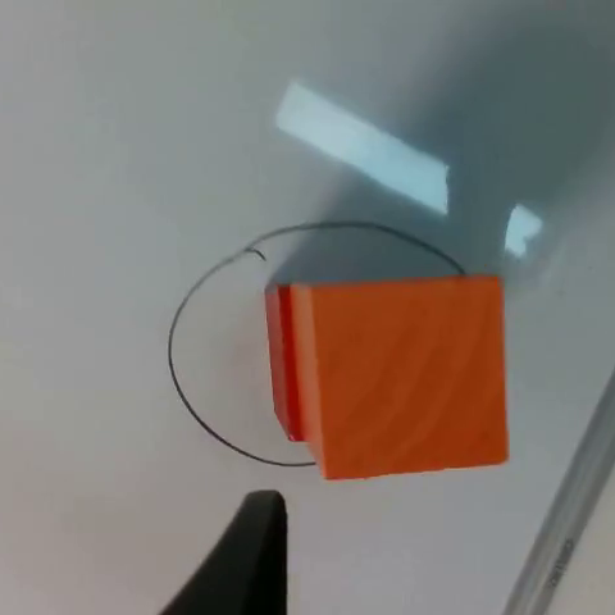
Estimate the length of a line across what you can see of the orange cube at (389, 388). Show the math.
Real size ≈ 4.9 cm
Edges: (383, 282), (394, 473)
Size in pixels = sqrt((394 - 383)^2 + (473 - 282)^2) = 191 px
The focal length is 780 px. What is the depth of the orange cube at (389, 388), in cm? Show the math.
Distance = focal length * real size / size in pixels = 780 * 4.9 / 191 = 20.0 cm
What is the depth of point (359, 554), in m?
0.309
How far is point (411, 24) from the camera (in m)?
0.289
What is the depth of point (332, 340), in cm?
19.6
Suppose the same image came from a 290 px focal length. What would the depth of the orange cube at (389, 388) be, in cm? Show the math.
Distance = focal length * real size / size in pixels = 290 * 4.9 / 191 = 7.4 cm
